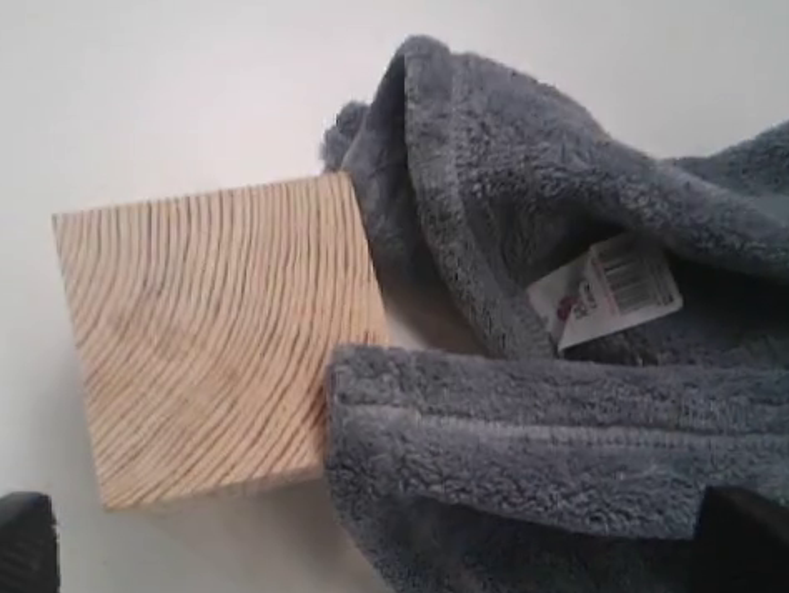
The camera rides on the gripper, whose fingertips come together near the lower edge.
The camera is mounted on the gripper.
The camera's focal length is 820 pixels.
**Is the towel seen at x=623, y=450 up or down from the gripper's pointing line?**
down

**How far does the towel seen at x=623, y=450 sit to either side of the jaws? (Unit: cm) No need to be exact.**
right by 7 centimetres

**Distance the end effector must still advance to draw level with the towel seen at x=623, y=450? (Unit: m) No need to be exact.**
0.10 metres

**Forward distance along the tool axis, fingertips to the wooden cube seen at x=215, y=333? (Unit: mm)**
100 millimetres

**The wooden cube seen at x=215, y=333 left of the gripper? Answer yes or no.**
yes

